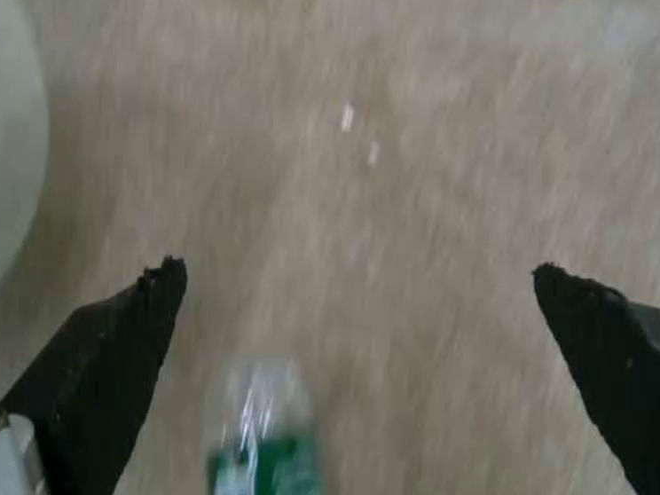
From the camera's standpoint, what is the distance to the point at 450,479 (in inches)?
9.79

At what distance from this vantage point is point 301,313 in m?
0.289

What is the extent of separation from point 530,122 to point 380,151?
11.3 centimetres

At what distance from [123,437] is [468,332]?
23.0 cm

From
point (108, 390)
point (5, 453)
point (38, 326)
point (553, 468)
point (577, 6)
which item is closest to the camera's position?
point (5, 453)

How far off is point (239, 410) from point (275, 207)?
0.111 m

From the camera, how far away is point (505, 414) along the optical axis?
0.847ft

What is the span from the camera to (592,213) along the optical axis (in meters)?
0.297

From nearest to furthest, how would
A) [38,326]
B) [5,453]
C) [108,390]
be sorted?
[5,453]
[108,390]
[38,326]

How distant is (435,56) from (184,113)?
0.205m

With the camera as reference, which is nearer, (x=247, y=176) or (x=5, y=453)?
(x=5, y=453)

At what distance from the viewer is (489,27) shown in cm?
35.7

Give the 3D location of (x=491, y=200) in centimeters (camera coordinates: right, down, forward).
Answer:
(11.4, -2.5, 30.6)

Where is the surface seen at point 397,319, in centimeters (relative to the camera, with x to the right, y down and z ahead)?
(4.5, 3.6, 28.2)

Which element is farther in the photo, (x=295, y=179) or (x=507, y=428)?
(x=295, y=179)

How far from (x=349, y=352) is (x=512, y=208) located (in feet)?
0.451

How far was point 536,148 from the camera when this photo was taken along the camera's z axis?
1.041ft

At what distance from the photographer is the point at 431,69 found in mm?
347

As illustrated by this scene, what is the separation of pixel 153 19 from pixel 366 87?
0.647 feet

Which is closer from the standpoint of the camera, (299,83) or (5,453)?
(5,453)

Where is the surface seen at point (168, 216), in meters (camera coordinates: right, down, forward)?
(-0.120, -0.017, 0.320)

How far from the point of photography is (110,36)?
382 mm

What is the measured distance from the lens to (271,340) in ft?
0.933
